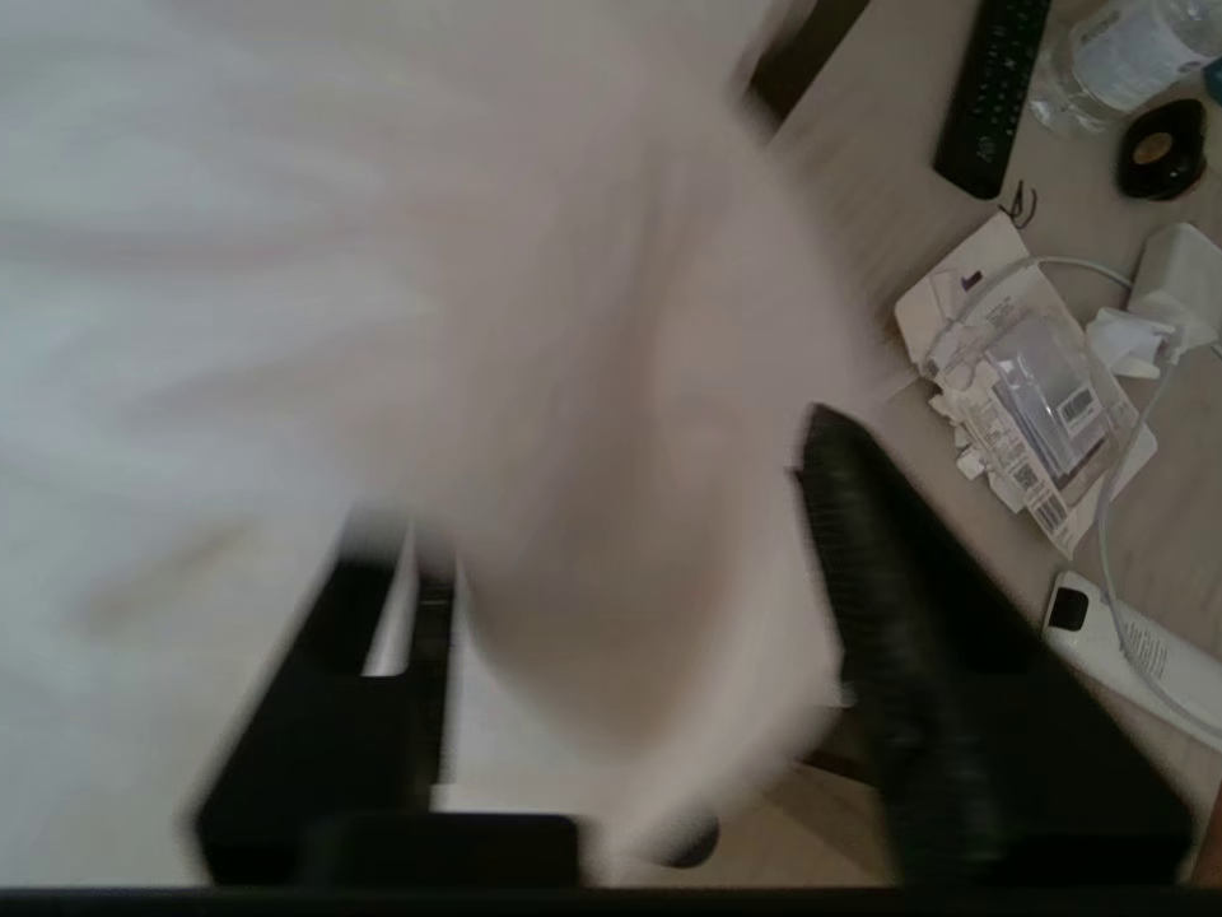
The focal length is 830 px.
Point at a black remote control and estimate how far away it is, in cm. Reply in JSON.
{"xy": [993, 94], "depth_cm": 48.2}
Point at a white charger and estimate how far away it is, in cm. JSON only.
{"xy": [1181, 283], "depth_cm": 49.7}
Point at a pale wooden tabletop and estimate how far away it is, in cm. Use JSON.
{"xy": [1216, 535], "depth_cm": 51.6}
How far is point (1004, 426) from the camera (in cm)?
45.3
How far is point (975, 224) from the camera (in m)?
0.477
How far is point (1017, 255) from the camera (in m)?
0.475
